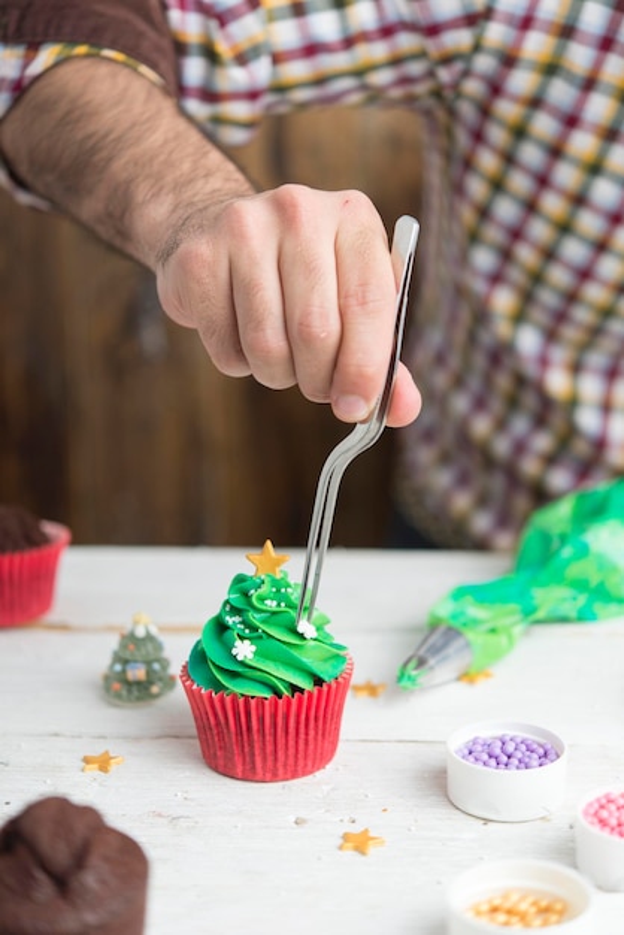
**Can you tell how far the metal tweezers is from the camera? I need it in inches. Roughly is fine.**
The camera is 28 inches from the metal tweezers.

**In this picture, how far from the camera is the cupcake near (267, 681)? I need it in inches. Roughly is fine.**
It's roughly 29 inches from the lens.

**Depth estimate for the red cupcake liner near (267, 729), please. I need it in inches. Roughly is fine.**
It's 29 inches away.

